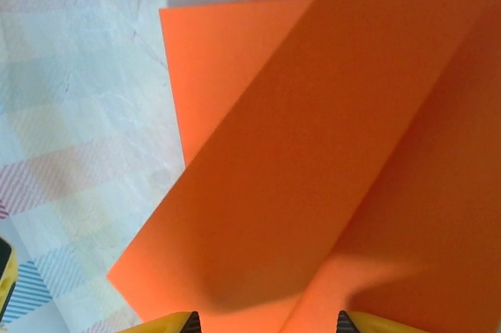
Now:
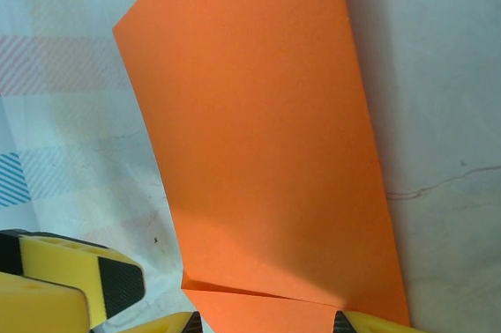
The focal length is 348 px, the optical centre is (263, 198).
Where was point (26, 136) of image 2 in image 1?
[33, 243]
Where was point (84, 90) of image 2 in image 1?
[56, 193]
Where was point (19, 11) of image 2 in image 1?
[4, 148]
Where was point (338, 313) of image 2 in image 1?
on the gripper
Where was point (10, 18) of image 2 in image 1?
[0, 155]
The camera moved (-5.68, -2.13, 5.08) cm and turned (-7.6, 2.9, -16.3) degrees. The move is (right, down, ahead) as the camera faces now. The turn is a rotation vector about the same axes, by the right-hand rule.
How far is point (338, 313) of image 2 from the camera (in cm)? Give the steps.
In image 1: it moves with the camera, so can't triangulate
Estimated depth ≈ 8.7 cm
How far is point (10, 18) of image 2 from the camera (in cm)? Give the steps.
In image 1: (0, 155)
Lens distortion: small
Corrected for the turn = (0, 155) rotated by (7.6, -2.9, 16.3) degrees = (-9, 23)
Parallax in x = -9 − 10 = -19 px
Pixels from centre = -9 − 263 = -272 px
Depth = (focal length × move right − pixels from centre × move ahead) / parallax = (348 × (-5.68) − (-272) × 5.08) / (-19) = (-1976.64 − (-1381.76)) / (-19) = -594.88 / (-19) = 31.3 cm
